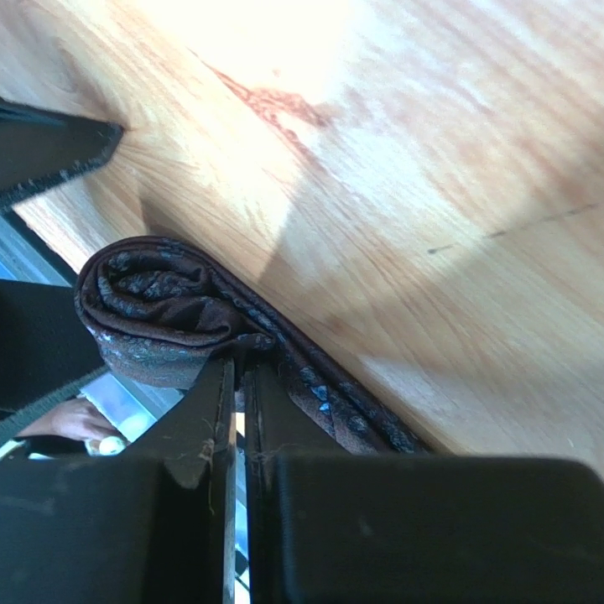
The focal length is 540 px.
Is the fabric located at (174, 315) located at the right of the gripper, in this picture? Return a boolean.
false

